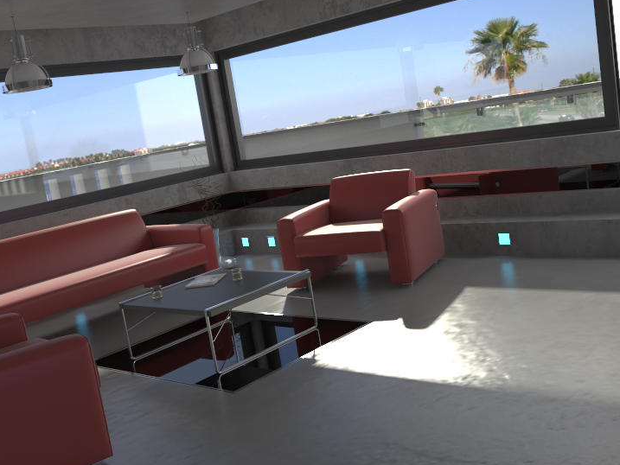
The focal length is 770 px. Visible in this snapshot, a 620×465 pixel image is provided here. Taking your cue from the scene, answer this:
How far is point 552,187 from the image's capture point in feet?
22.9

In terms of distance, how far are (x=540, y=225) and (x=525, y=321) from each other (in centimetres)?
191

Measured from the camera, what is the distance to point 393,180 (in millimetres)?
7089

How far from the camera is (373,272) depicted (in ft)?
23.3

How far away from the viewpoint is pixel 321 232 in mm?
6569

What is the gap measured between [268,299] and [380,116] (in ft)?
8.55

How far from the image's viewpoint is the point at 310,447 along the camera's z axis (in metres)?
3.62

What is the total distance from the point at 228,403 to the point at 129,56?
17.5ft

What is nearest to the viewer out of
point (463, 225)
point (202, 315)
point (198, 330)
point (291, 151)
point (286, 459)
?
point (286, 459)

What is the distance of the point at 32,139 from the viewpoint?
7.75 metres

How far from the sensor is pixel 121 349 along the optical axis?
5810 mm

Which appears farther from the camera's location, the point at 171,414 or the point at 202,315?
the point at 202,315

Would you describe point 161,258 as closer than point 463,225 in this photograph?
Yes

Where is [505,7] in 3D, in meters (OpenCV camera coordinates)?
(1.76, -2.04, 7.09)

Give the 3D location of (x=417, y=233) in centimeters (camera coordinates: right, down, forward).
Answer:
(89, 1, 649)

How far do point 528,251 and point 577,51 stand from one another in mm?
1766

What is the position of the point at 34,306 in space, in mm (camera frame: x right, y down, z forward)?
(-2110, 566, 5744)

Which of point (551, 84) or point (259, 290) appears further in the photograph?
point (551, 84)

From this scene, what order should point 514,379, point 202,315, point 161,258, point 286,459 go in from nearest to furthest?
1. point 286,459
2. point 514,379
3. point 202,315
4. point 161,258

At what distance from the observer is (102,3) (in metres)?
5.91

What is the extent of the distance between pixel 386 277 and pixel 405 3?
280cm

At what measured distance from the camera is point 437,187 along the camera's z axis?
7.73 metres

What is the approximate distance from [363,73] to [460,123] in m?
1.24
